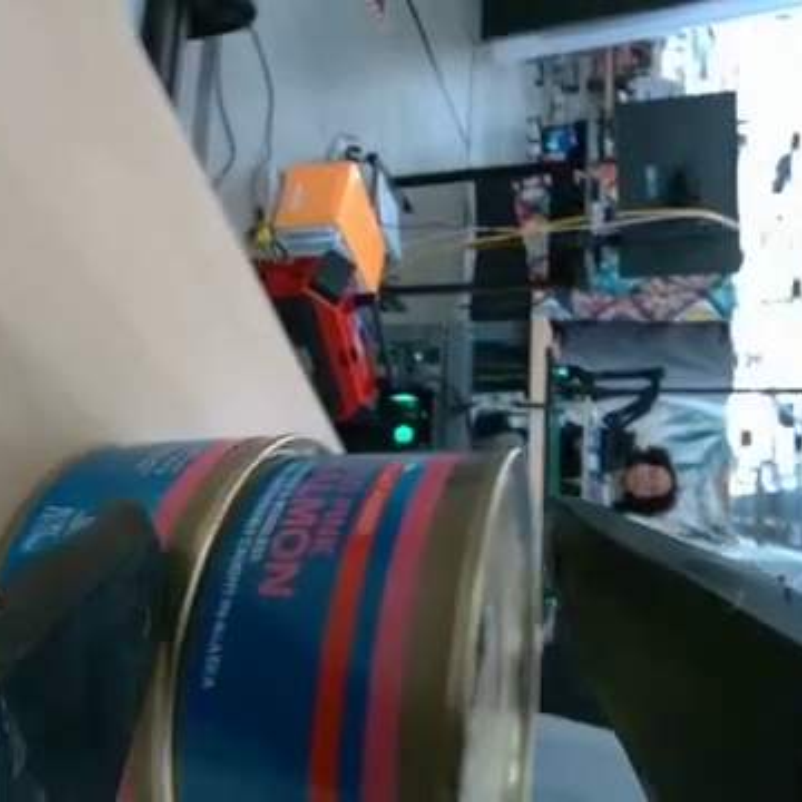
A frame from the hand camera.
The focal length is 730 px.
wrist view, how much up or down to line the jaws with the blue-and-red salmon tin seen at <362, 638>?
down 0.6 centimeters
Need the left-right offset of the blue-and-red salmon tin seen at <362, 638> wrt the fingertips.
left 0.3 centimeters
